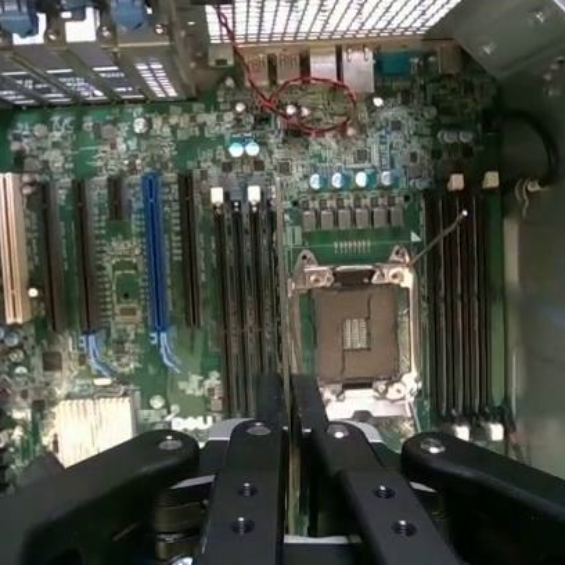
Judging by the image, how wide do you think the square processor socket at pixel [356, 321] is?
5.0 centimeters
Can you tell how far the green motherboard at pixel [171, 218] is from the camera?
32.6 centimeters
How far back from the lens is the square processor socket at pixel [356, 321]?
32.9 centimeters
